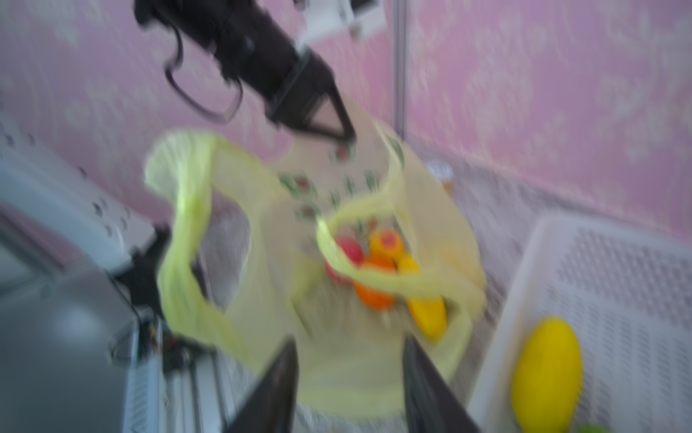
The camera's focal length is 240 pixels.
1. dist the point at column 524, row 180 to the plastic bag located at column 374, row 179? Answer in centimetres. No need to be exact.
That's roughly 50 cm.
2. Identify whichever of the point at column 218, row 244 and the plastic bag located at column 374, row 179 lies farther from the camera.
I'd go with the point at column 218, row 244.
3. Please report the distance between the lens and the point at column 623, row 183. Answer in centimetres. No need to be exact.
47 cm or so.
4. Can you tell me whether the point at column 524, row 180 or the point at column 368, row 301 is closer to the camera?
The point at column 368, row 301 is nearer the lens.
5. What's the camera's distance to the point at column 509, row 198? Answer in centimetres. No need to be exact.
The point at column 509, row 198 sits about 55 cm away.
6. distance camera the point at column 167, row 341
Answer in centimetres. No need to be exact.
That's 38 cm.
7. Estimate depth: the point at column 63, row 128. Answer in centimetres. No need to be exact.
It's 46 cm away.
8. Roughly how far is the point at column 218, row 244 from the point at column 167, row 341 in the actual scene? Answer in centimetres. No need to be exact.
Estimated: 21 cm.
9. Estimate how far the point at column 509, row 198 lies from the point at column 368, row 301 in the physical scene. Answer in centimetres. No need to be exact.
That's roughly 41 cm.
